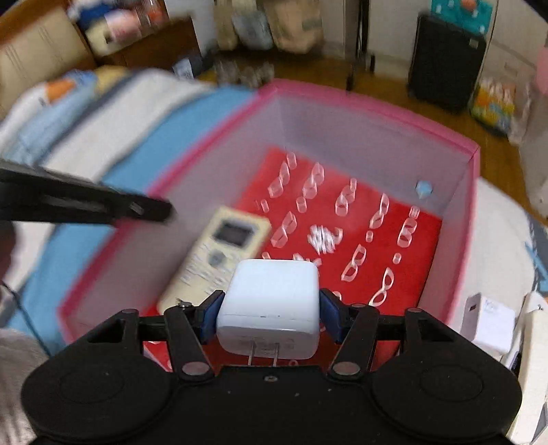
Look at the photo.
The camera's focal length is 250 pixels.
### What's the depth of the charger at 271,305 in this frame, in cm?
approximately 11.5 cm

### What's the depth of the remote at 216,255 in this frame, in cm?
approximately 23.6 cm

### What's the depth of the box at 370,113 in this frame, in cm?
approximately 20.3 cm

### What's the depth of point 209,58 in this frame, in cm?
approximately 86.1 cm

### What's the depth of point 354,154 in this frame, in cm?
approximately 25.2 cm

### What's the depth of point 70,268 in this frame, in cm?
approximately 28.0 cm

